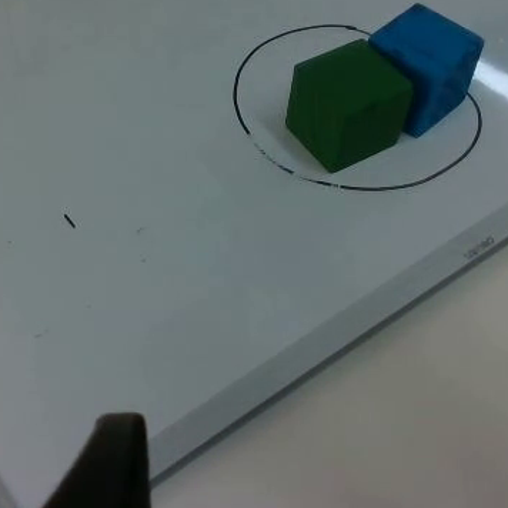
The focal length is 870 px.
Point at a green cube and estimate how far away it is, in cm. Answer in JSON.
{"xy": [351, 97], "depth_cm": 48.7}
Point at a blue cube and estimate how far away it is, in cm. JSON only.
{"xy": [434, 50], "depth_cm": 51.0}
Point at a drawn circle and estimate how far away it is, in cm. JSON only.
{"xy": [271, 150], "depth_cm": 53.3}
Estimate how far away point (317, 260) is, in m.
0.48
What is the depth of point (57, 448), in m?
0.41
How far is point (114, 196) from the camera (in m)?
0.51
